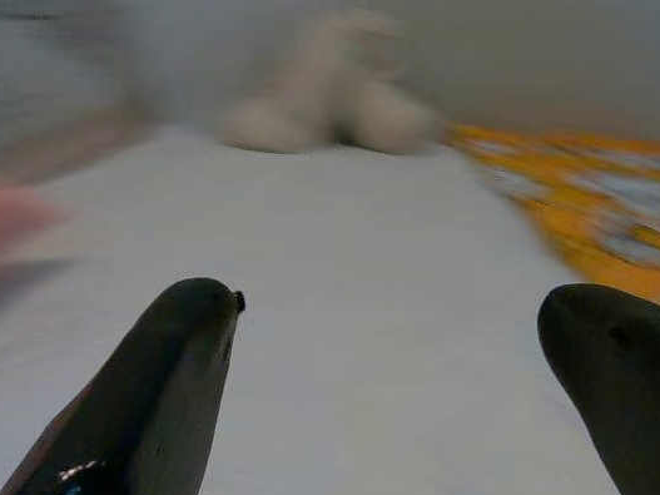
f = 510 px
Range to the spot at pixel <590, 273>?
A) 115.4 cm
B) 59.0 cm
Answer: B) 59.0 cm
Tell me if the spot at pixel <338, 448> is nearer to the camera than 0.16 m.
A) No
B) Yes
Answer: A) No
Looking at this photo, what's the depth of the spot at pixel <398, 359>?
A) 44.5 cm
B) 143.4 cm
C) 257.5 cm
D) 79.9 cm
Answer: A) 44.5 cm
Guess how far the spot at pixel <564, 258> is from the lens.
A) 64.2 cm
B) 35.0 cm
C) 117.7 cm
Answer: A) 64.2 cm
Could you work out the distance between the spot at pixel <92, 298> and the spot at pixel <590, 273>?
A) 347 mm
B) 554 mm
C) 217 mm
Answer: B) 554 mm
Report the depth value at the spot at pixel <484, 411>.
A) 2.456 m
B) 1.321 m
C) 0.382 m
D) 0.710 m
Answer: C) 0.382 m
